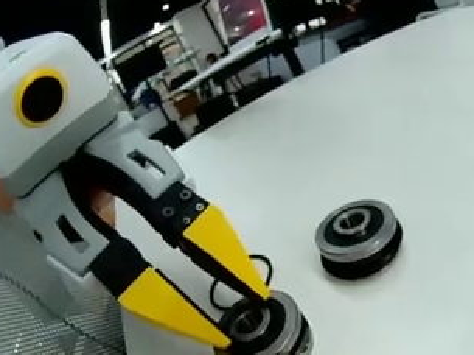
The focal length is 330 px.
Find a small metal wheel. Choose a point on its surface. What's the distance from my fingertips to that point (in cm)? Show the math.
Where the fingertips would meet: pixel (296, 352), depth ≈ 12.5 cm
Small metal wheel: pixel (361, 235), depth ≈ 15.1 cm
Ahead = object depth − fingertip depth = 15.1 − 12.5 = 2.6 cm
Right of the fingertips ≈ 3.1 cm
Down from the fingertips ≈ -4.6 cm
Distance = √(ahead² + right² + down²) = √(2.6² + 3.1² + (-4.6)²) = 6.1 cm
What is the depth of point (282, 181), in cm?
28.2
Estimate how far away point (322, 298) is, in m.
0.155
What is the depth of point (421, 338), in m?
0.113
